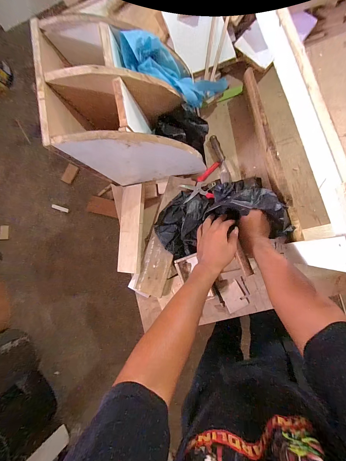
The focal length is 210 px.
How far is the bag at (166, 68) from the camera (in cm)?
55.0
